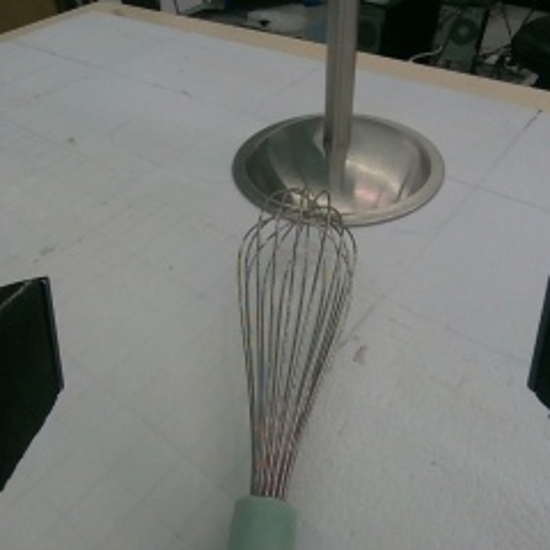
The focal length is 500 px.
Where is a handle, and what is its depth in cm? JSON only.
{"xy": [266, 516], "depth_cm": 15.9}
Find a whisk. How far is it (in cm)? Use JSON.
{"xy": [296, 257], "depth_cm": 29.0}
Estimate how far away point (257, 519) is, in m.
0.158
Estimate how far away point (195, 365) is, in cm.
23.9
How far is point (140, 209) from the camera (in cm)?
33.6
